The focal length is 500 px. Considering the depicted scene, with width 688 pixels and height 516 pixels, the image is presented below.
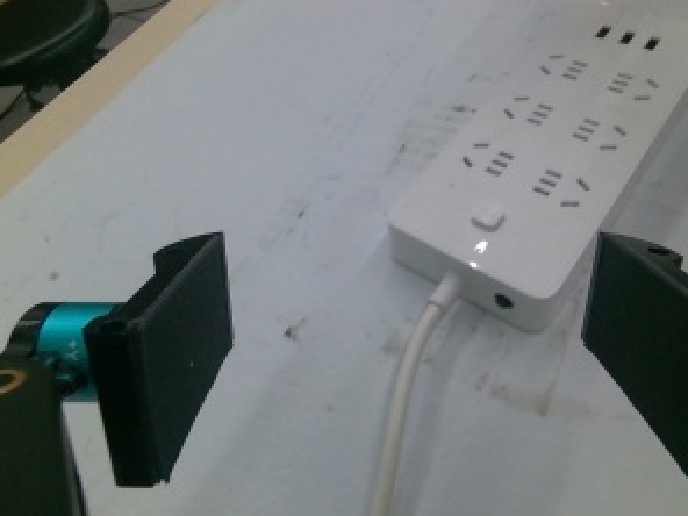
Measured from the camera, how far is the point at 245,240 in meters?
0.291

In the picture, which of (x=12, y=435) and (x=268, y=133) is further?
(x=268, y=133)

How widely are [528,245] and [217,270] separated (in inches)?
6.21

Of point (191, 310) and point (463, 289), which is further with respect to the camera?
point (463, 289)

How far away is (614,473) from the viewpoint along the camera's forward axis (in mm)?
182

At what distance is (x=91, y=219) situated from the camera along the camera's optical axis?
0.323m

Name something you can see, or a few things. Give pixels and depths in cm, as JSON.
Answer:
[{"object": "strip", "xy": [556, 154], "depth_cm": 24.8}]

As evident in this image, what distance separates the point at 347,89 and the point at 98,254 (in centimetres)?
20.6

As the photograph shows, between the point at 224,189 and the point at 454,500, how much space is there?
0.734ft

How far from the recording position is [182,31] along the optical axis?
0.470 m

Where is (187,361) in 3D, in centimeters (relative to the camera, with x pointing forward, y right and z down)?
(8.7, -2.7, 1.8)

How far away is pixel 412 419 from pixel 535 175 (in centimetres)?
13.1

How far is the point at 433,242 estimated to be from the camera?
8.96 inches

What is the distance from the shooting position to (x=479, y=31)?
39.1cm

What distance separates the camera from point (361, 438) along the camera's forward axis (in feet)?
0.678

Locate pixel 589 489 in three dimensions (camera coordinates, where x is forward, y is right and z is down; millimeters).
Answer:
(180, 90, 85)

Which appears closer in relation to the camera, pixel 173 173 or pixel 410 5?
pixel 173 173

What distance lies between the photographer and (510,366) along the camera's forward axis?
0.215 m
